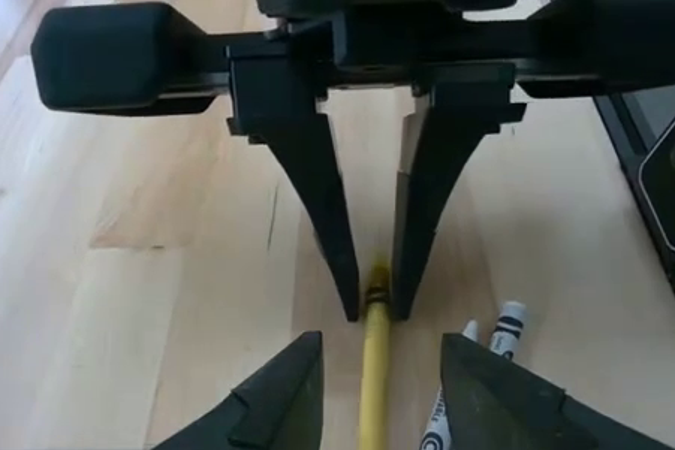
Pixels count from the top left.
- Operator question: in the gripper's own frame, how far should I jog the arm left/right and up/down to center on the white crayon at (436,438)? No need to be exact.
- Right 0.02m, then down 0.04m.
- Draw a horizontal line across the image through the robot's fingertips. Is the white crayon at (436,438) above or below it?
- Below.
